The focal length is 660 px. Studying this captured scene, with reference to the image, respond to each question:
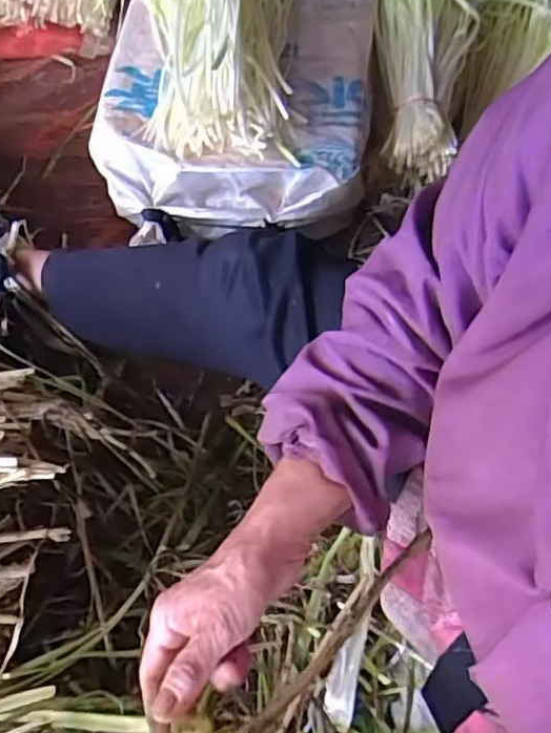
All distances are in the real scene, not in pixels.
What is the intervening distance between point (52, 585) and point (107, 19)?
992mm

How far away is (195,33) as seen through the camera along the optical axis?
80.6 centimetres

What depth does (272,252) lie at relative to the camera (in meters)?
0.58

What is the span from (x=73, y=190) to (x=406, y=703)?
0.81 m

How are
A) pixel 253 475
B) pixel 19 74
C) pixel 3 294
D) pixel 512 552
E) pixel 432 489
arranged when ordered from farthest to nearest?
pixel 19 74 → pixel 3 294 → pixel 253 475 → pixel 432 489 → pixel 512 552

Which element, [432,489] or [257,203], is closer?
[432,489]

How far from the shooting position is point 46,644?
1.699 ft

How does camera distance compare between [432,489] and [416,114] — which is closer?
[432,489]

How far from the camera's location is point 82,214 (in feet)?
3.10

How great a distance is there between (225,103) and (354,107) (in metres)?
0.18

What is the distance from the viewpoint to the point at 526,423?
273 mm

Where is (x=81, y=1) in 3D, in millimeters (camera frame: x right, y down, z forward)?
(-336, -632, 1130)

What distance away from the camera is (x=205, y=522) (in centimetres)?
59.3

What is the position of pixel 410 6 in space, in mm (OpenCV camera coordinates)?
(184, -491, 908)

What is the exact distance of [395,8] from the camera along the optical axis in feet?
3.09

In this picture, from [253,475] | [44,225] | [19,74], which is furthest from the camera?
[19,74]

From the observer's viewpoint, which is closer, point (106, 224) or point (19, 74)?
point (106, 224)

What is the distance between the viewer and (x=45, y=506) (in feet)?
1.78

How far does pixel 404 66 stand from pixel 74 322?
552 millimetres

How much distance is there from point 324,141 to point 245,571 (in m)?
0.60

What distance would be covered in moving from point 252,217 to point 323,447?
1.797 feet

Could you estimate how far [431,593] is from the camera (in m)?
0.41

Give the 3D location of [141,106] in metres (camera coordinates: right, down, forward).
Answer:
(-0.172, -0.333, 0.839)
